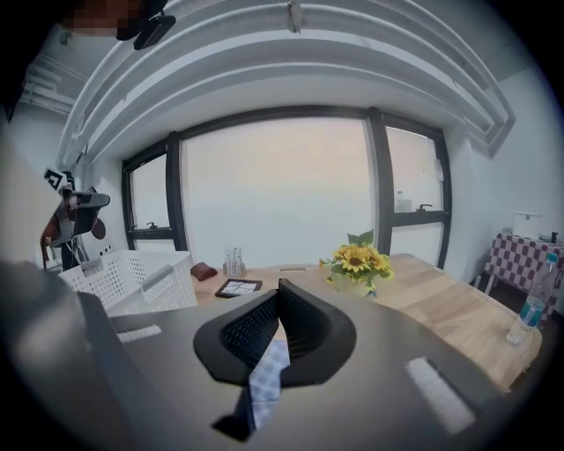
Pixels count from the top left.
Q: Am I right that the spot at (x=375, y=149) is closer to the camera than the spot at (x=196, y=180), or not?
A: Yes.
Q: Let me check the distance from the spot at (x=174, y=194) to the spot at (x=196, y=180). (Unit: inches)
A: 8.5 inches.
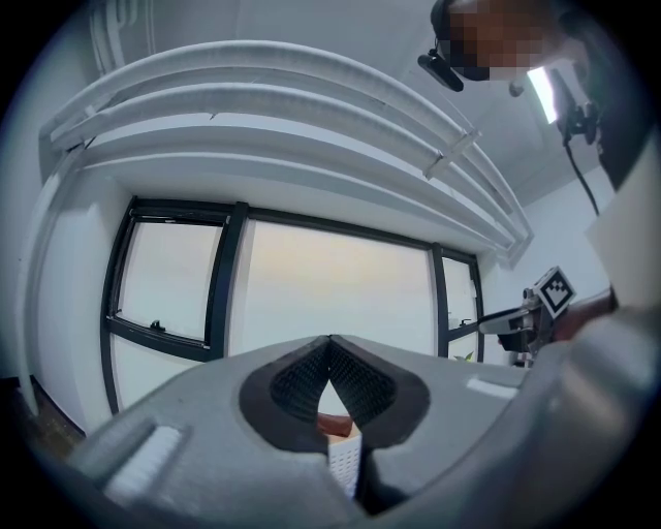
Q: Am I right that the spot at (x=212, y=309) is closer to the camera than the spot at (x=205, y=204), or not?
A: Yes.
Q: Let me check the distance from the spot at (x=426, y=174) to the spot at (x=391, y=273). (Unit: inches)
A: 29.1 inches.
